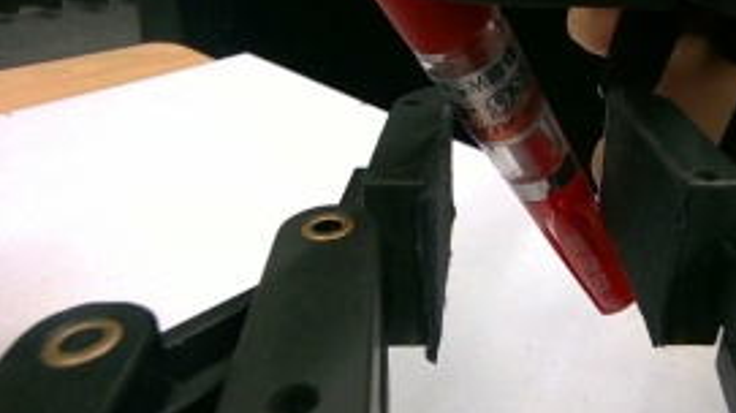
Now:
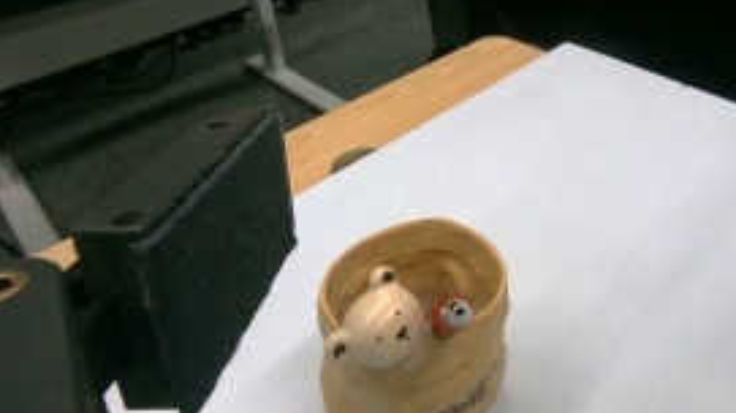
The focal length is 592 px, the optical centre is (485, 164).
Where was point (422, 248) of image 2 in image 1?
out of view
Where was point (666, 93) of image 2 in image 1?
[342, 108]
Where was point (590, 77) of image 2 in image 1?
[261, 86]
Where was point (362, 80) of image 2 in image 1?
hidden
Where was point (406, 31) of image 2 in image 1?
hidden
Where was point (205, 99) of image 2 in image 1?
out of view
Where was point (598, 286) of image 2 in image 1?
[190, 291]
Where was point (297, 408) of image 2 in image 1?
out of view
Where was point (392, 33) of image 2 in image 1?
hidden
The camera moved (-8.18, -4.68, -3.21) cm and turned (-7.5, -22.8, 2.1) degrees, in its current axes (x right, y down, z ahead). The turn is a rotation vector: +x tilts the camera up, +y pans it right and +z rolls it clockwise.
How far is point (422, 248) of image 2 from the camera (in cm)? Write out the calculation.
In image 1: out of view, so can't triangulate
Estimated depth ~ 27.3 cm
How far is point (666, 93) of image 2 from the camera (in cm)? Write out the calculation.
In image 1: (342, 108)
Lens distortion: small
Without the rotation = (342, 108) rotated by (7.5, 22.8, -2.1) degrees = (577, 30)
Shift in x = 577 - 666 = -89 px
Pixels from centre = 577 - 485 = 92 px
Depth = (focal length * move right - pixels from centre * move ahead) / shift = (592 * (-8.18) - 92 * (-3.21)) / (-89) = (-4842.56 - (-295.32)) / (-89) = -4547.24 / (-89) = 51.1 cm
